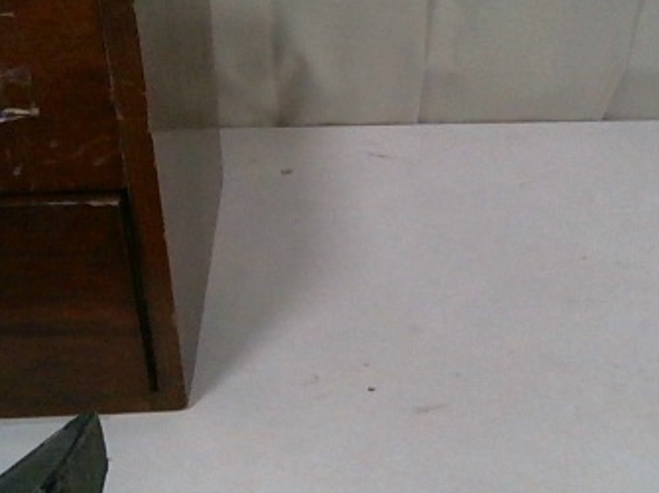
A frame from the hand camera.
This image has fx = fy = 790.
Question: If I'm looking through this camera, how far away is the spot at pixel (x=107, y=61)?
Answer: ~283mm

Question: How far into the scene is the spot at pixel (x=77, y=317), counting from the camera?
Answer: ~337mm

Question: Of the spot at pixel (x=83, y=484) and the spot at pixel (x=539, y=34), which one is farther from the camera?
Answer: the spot at pixel (x=539, y=34)

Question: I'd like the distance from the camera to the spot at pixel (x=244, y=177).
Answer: ~601mm

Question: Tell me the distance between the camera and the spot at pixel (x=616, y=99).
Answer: ~680mm

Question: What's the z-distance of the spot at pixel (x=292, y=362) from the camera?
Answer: ~413mm

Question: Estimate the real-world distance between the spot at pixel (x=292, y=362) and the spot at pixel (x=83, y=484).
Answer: ~322mm

